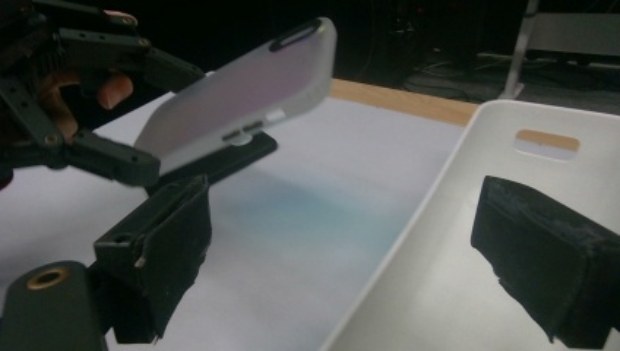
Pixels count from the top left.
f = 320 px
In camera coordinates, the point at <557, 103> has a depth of 147.4cm.
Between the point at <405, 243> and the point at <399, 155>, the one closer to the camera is the point at <405, 243>.
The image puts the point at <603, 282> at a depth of 6.1cm.
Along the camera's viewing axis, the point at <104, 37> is 19.7cm out.
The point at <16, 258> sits 33.1cm from the camera.
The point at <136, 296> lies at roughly 6.3cm from the camera.
